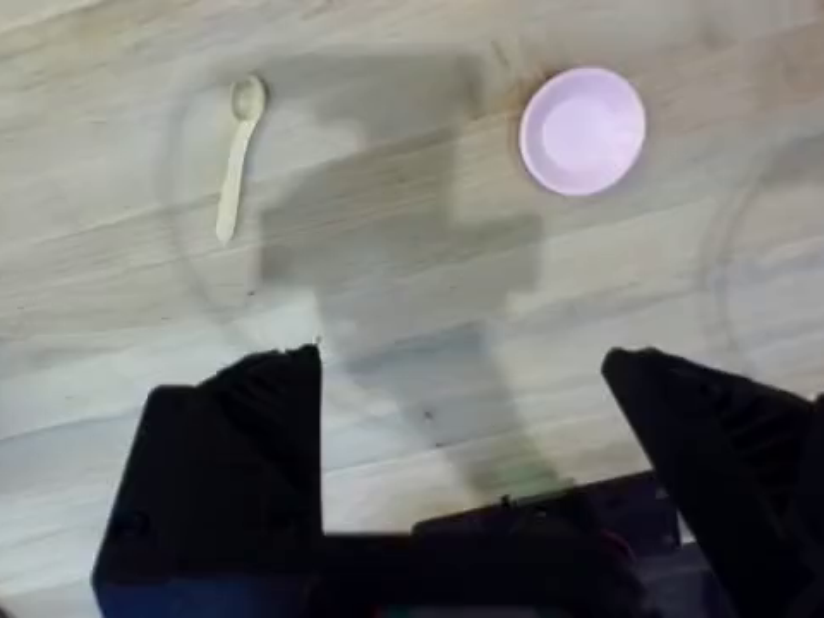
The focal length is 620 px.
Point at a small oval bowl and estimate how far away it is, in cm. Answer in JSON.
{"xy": [584, 133], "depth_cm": 41.2}
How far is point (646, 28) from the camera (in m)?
0.398
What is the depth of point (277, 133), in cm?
42.4
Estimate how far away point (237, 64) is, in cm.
41.4
